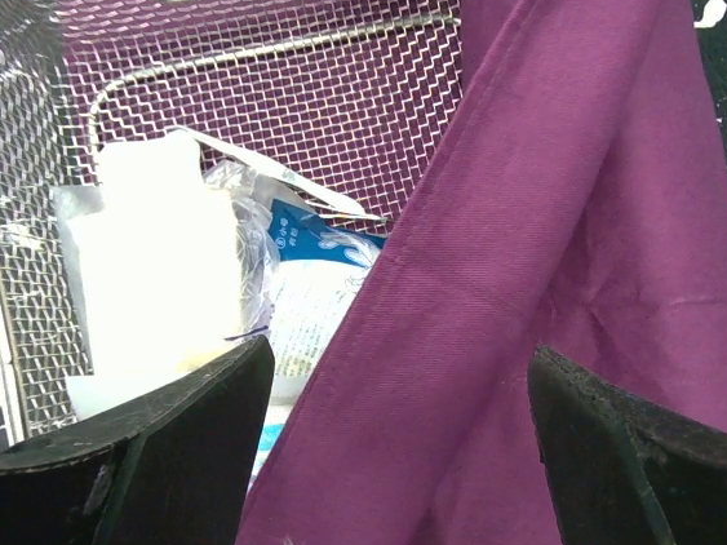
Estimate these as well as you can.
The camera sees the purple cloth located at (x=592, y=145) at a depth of 16.4 centimeters.
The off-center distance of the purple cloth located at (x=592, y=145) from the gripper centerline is 6.3 centimeters to the right.
